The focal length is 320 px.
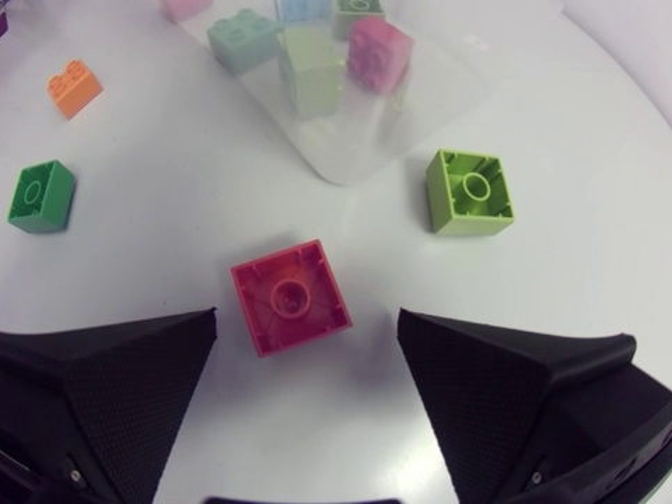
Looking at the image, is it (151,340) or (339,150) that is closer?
(151,340)

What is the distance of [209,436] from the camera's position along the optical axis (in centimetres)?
10.3

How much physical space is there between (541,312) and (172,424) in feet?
0.513

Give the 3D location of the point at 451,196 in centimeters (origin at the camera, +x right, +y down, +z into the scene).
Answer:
(4.5, -2.1, 11.7)

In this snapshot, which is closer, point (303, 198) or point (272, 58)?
point (303, 198)

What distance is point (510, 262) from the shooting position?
13.6cm

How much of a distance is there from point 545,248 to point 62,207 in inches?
9.74

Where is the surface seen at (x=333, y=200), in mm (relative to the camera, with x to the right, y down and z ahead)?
(-1, -22, 136)

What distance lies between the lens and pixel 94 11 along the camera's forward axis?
181mm

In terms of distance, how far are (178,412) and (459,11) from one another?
32.1 cm

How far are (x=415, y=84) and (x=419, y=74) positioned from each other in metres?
0.011

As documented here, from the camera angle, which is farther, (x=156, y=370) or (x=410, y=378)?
(x=410, y=378)

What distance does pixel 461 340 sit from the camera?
0.071 m

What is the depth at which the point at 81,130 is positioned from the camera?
137 mm

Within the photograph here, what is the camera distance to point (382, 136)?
0.149 m

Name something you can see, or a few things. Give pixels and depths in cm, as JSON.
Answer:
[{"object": "red-pink brick", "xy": [290, 297], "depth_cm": 10.7}, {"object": "lime brick", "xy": [468, 189], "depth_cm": 13.0}]

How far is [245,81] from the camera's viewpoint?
15.2 cm

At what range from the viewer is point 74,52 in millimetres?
160
